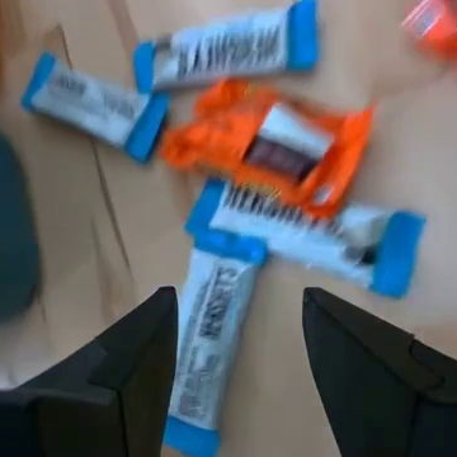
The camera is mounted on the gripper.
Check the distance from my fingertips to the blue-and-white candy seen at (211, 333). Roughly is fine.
About 65 millimetres
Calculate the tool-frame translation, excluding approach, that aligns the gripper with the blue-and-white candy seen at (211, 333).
Left: 7 millimetres, then down: 42 millimetres
